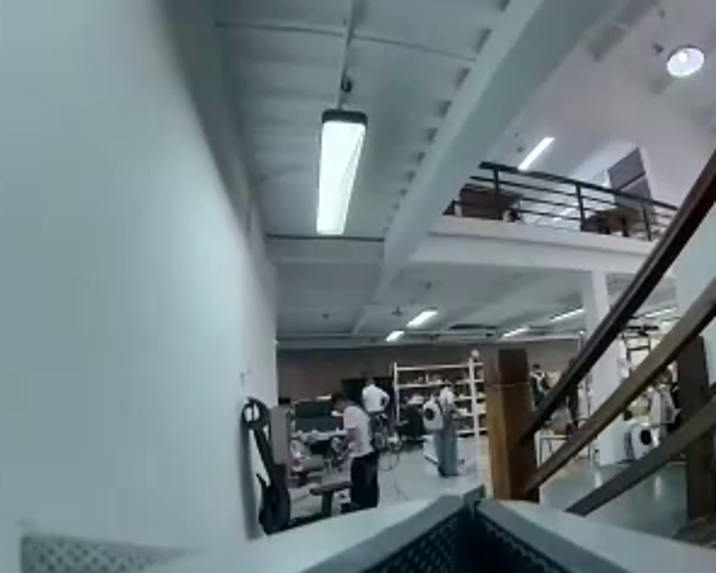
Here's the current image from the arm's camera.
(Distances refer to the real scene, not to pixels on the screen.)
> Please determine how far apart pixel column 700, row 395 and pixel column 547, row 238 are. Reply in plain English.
~2.50 m
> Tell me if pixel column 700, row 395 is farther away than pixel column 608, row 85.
no
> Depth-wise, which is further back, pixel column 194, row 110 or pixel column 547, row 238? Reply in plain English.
Probably pixel column 547, row 238.
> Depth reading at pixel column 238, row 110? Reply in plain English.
Close to 1.89 m.
